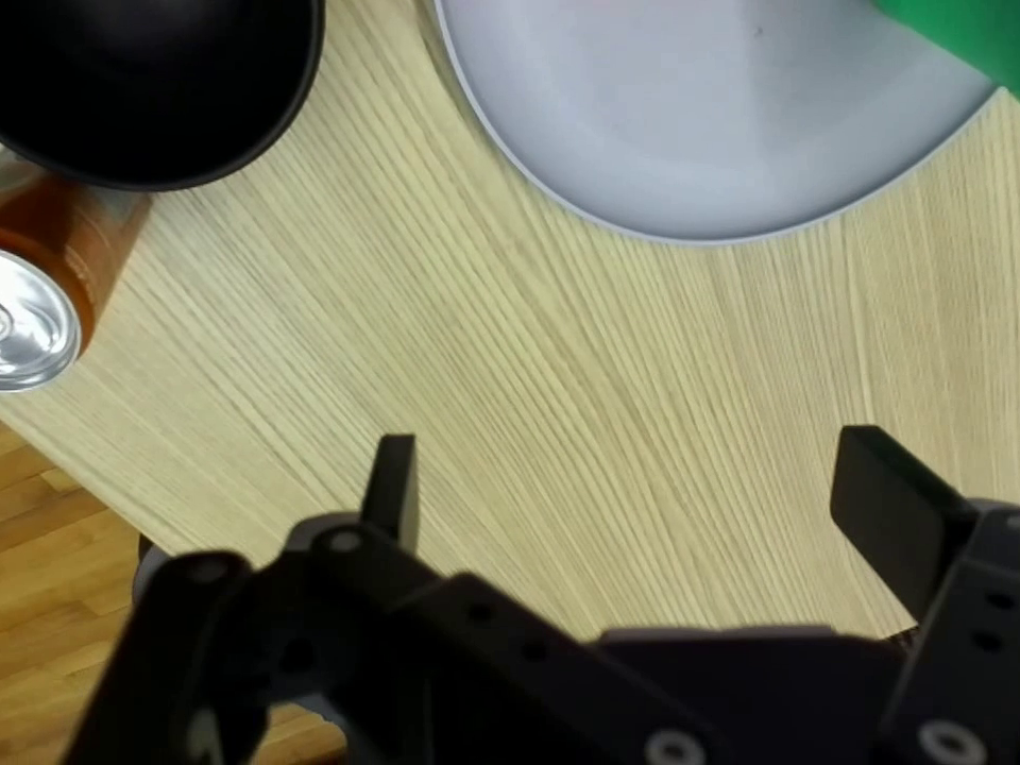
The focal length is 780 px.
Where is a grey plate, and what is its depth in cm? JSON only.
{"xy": [708, 118], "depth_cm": 33.7}
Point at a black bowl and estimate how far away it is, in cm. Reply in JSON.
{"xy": [140, 94], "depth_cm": 28.3}
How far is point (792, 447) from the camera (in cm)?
47.4
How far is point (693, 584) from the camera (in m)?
0.541
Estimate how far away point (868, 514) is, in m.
0.148
